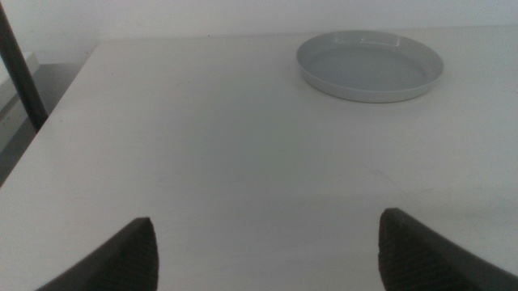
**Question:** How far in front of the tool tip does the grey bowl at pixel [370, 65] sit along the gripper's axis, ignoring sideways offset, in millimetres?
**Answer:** 405 millimetres

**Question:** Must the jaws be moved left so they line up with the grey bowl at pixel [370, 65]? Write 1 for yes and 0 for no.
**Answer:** 0

